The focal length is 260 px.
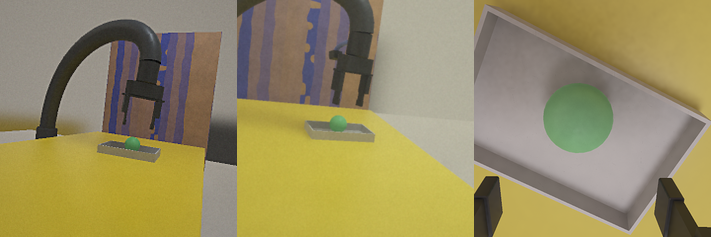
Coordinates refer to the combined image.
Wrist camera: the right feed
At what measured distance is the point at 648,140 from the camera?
21.5 centimetres

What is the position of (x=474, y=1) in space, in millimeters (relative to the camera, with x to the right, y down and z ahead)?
(-87, -86, 187)

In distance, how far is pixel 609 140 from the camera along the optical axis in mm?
217

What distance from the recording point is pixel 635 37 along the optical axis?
7.56 inches

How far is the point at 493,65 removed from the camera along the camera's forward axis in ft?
0.653

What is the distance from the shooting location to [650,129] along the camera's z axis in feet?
0.696

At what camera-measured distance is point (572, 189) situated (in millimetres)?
234

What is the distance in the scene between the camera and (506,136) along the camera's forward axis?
0.718ft

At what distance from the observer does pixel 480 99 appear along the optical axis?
209mm

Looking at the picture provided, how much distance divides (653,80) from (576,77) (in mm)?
60

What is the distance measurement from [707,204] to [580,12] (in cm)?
19.8

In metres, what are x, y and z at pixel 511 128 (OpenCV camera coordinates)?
(-0.069, 0.009, 0.216)
